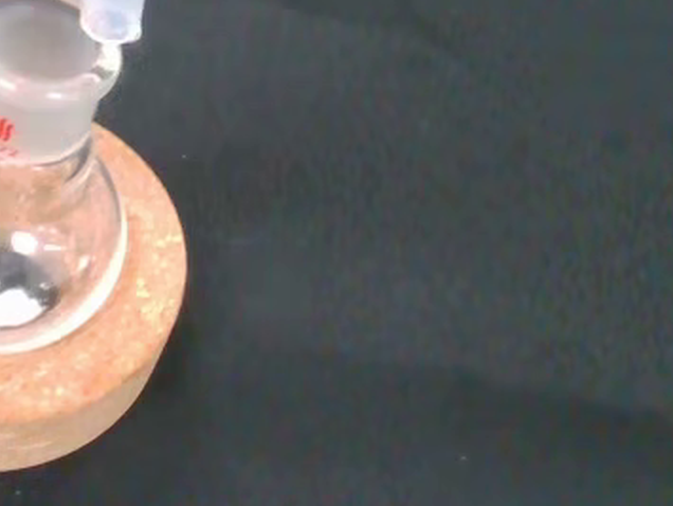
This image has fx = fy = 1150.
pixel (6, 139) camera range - 20 cm
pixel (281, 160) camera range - 31 cm
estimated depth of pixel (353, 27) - 34 cm
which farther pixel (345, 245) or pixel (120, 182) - pixel (345, 245)
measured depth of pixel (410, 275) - 30 cm
